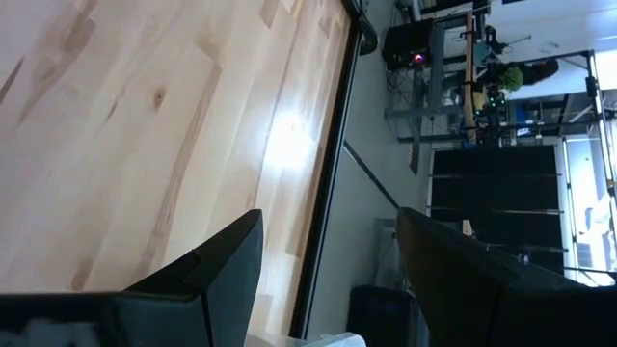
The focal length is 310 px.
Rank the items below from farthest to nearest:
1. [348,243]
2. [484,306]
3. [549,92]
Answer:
[549,92]
[348,243]
[484,306]

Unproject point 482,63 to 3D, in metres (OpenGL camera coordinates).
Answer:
(1.946, 1.220, -3.444)

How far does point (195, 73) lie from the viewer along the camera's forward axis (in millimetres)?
296

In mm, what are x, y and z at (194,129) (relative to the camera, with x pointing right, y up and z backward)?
(-106, 41, -294)

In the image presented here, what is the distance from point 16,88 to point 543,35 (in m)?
5.01

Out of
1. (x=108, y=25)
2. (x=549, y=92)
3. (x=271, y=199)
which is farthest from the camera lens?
(x=549, y=92)

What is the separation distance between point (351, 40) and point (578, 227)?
432.2cm

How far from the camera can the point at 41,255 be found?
7.66 inches

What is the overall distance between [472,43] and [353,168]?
6.745 feet

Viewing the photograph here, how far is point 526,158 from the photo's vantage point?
156.16 inches

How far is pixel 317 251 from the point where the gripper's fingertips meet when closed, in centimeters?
36.1

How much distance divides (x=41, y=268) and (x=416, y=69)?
392.6cm

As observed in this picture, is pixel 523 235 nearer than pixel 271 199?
No

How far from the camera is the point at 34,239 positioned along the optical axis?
0.19 m

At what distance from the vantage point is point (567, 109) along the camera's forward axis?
3.87 m

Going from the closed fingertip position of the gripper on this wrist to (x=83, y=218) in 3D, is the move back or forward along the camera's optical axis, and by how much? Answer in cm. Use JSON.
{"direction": "forward", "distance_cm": 10.5}

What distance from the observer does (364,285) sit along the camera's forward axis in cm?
259.2

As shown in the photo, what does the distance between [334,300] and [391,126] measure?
213.1cm

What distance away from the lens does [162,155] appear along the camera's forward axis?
26.6cm

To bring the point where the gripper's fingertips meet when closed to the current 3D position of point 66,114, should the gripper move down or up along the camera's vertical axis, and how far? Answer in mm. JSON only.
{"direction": "up", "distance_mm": 58}

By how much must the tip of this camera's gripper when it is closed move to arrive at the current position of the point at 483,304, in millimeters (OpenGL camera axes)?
(26, -8, 46)

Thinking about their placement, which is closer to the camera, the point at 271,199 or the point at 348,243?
the point at 271,199

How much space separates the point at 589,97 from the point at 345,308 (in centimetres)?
392.2

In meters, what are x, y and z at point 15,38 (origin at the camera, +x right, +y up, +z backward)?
(-0.174, 0.081, -0.186)

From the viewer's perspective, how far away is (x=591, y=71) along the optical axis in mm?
3751

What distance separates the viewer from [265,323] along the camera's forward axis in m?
0.37

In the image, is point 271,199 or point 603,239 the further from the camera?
point 603,239
